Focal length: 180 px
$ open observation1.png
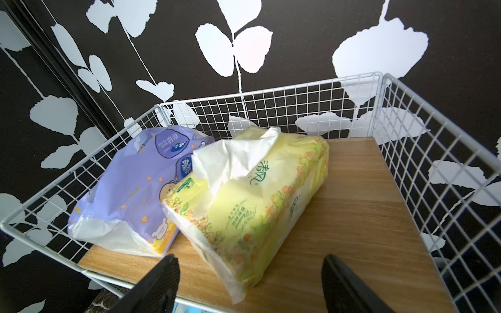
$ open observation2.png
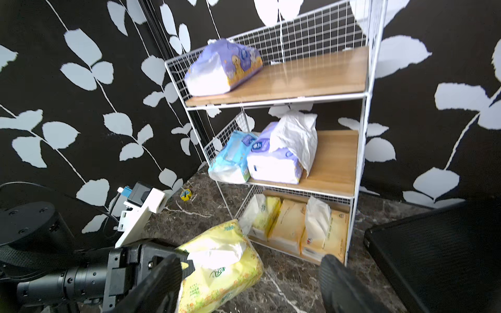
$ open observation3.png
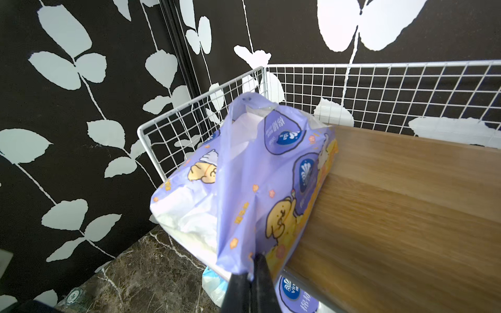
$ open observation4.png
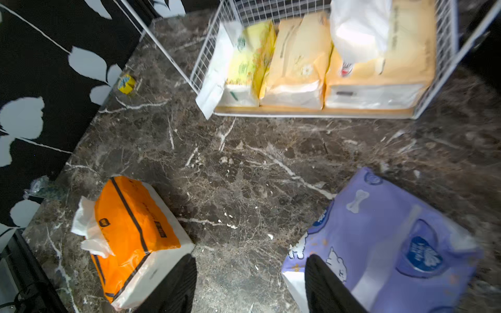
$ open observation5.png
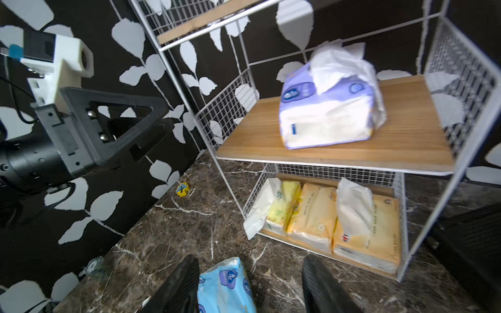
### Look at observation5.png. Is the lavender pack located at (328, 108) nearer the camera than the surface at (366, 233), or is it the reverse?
lavender pack located at (328, 108)

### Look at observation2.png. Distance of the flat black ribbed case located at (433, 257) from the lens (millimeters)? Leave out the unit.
346

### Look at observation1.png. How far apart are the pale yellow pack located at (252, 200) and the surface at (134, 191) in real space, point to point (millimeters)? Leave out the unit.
94

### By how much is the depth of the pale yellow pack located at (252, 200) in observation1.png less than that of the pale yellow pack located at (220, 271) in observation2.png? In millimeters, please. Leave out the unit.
127

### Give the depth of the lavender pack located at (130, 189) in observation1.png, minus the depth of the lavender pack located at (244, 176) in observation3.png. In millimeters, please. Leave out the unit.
47

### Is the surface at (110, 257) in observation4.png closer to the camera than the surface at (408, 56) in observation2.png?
yes

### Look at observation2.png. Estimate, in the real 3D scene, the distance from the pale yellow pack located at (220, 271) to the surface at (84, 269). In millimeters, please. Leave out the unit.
169

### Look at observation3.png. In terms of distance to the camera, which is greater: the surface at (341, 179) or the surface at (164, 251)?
surface at (164, 251)

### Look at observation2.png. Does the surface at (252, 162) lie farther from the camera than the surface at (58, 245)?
yes

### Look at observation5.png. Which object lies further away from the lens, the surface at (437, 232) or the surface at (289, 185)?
surface at (289, 185)

